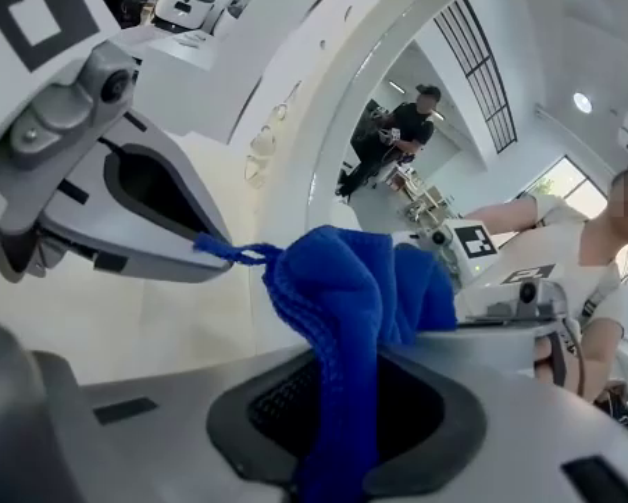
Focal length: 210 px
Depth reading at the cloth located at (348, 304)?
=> Around 3.5 inches.
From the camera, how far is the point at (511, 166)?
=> Looks like 156.4 inches.
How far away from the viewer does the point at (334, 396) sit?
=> I'd say 3.1 inches.
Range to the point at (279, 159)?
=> Estimated at 9.4 inches.
